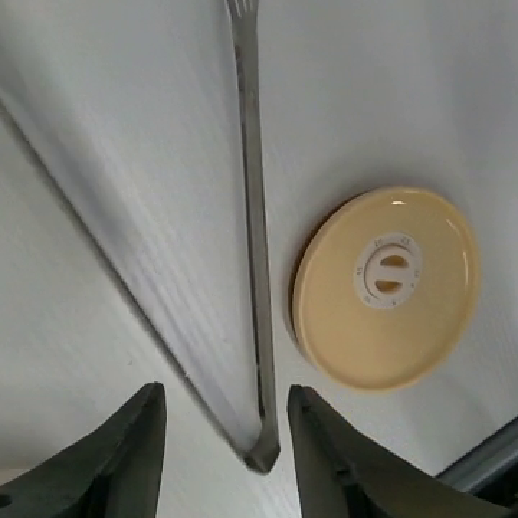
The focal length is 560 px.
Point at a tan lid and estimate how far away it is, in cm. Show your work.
Location: (387, 275)
Endpoints: (331, 377), (442, 197)
Apparent size = sqrt((442 - 331)^2 + (377 - 197)^2) = 211 px
Actual size ≈ 11.1 cm
Depth = focal length * actual size / apparent size = 560 * 11.1 / 211 = 29.5 cm
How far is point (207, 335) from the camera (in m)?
0.284
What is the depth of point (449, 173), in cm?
30.3
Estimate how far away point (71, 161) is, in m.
0.237
